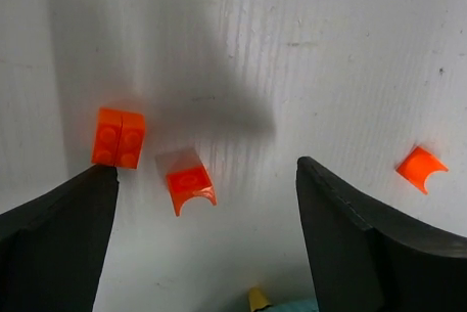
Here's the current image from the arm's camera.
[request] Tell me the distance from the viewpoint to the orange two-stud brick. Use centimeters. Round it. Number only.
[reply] 14
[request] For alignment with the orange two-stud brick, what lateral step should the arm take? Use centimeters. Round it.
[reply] left: 3
